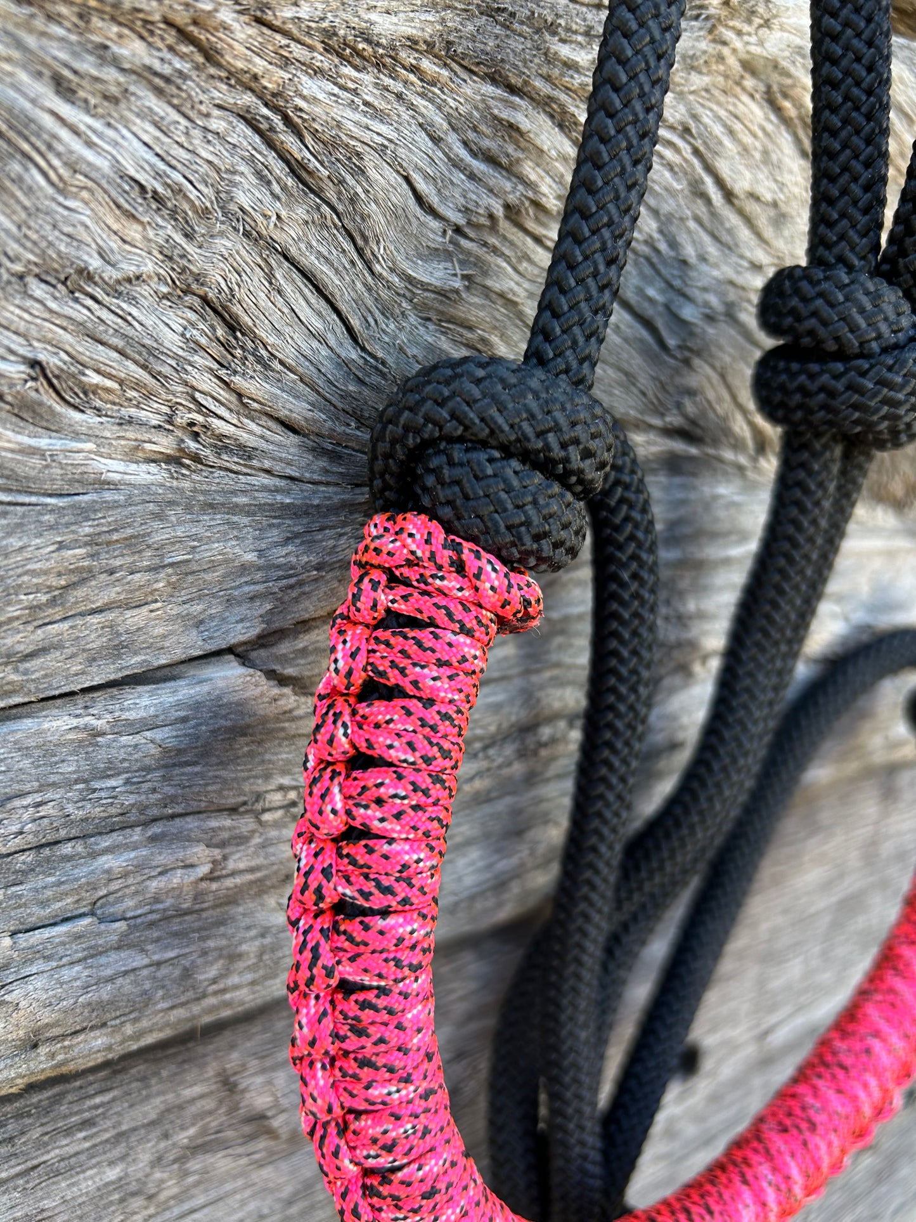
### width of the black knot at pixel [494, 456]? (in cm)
2.1 centimeters

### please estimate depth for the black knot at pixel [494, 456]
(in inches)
5.0 inches

